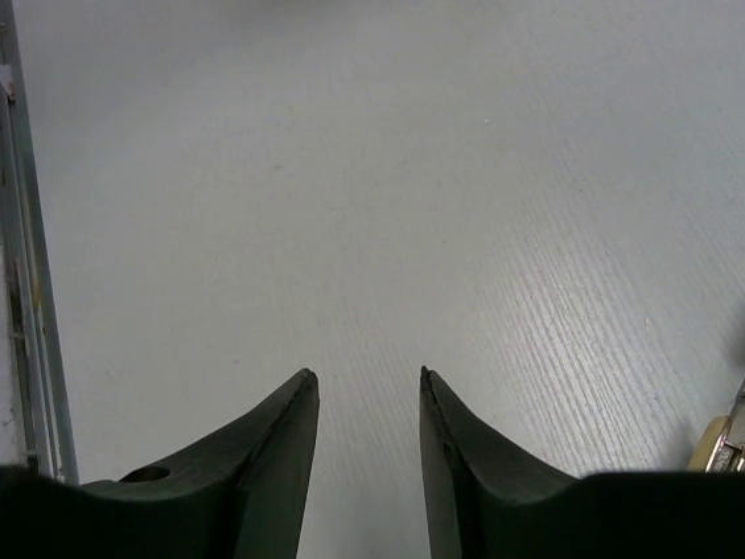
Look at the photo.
the metal rail at pixel 13,266 approach depth from the gripper tips	0.22 metres
the metal rail at pixel 13,266 sideways correction	0.30 metres to the left
